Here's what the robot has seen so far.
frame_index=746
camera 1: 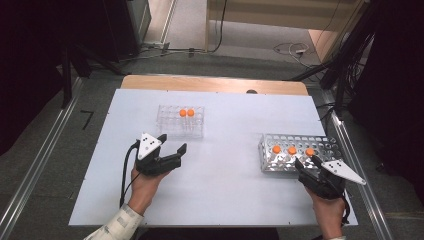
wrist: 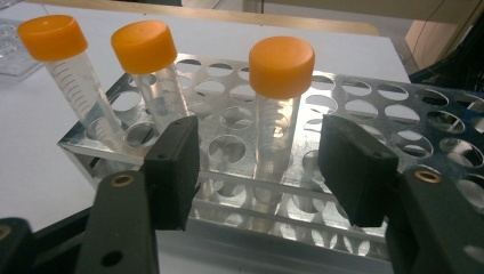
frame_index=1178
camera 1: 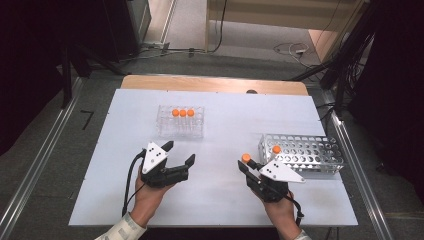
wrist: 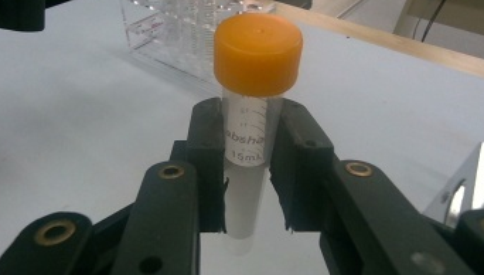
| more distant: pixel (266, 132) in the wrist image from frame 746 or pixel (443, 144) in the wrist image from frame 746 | pixel (443, 144) in the wrist image from frame 746 |
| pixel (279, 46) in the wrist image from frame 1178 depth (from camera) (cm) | 6 |
